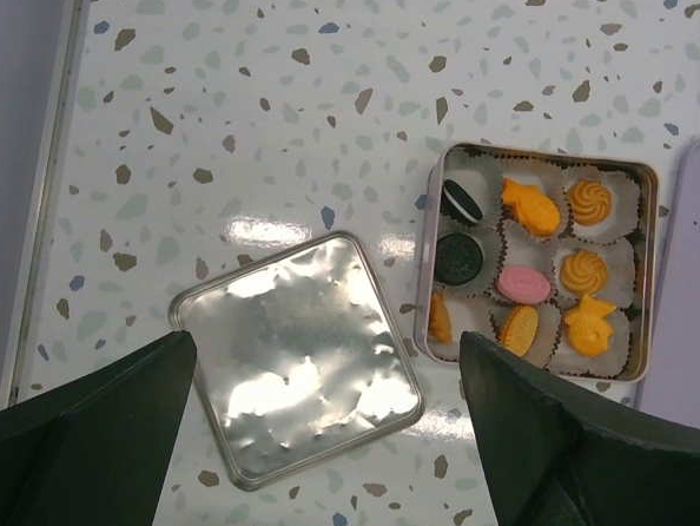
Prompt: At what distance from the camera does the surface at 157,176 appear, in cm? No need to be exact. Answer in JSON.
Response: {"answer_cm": 43}

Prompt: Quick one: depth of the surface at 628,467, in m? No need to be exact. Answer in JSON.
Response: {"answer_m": 0.06}

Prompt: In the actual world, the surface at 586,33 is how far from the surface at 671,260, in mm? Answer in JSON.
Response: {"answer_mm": 231}

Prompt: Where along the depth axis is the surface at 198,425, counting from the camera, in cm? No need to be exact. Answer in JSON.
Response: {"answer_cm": 41}

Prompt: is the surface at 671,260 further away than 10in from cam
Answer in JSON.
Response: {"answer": true}

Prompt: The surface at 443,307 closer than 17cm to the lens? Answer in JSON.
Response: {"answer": false}

